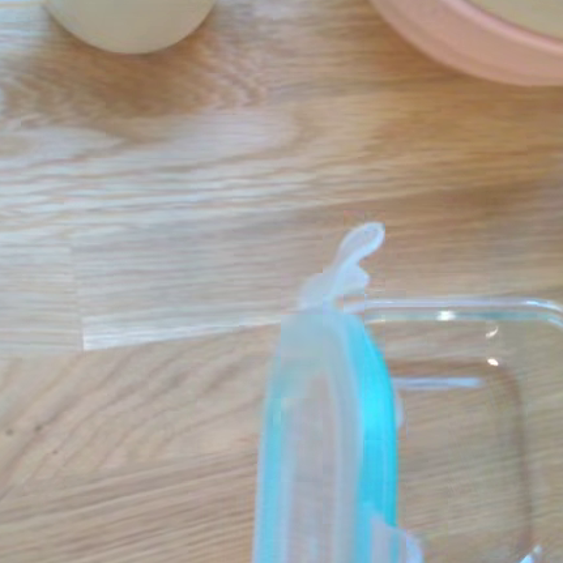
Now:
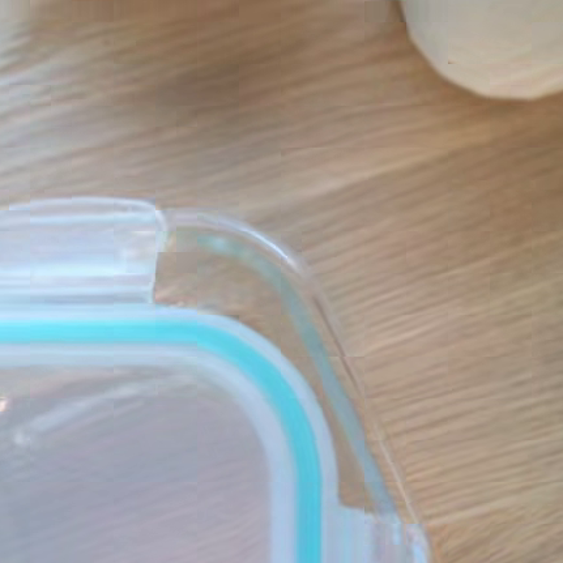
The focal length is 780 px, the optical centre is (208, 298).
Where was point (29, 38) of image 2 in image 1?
[381, 141]
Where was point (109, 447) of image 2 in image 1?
[424, 430]
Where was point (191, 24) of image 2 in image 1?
[492, 154]
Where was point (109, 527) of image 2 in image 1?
[421, 484]
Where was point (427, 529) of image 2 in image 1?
out of view
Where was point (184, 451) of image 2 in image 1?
[474, 439]
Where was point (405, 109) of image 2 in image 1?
out of view
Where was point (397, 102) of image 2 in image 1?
out of view
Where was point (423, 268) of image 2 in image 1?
out of view
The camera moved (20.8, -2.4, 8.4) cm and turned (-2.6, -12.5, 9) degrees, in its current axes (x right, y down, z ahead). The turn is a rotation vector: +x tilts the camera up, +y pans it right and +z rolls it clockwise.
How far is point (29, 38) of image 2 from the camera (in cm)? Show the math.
Same point in image 1: (381, 141)
Lens distortion: small
With the camera's turn undone = (381, 141) rotated by (2.6, 12.5, -9) degrees = (541, 49)
Shift in x = 541 − 29 = 512 px
Pixels from centre = 541 − 208 = 333 px
Depth = (focal length × move right − pixels from centre × move ahead) ÷ shift = (780 × 20.8 − 333 × 8.4) ÷ 512 = (16224 − 2797.2) ÷ 512 = 13426.8 ÷ 512 = 26.2 cm
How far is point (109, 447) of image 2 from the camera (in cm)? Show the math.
Same point in image 1: (424, 430)
Lens distortion: small
With the camera's turn undone = (424, 430) rotated by (2.6, 12.5, -9) degrees = (637, 352)
Shift in x = 637 − 109 = 528 px
Pixels from centre = 637 − 208 = 429 px
Depth = (focal length × move right − pixels from centre × move ahead) ÷ shift = (780 × 20.8 − 429 × 8.4) ÷ 528 = (16224 − 3603.6) ÷ 528 = 12620.4 ÷ 528 = 23.9 cm
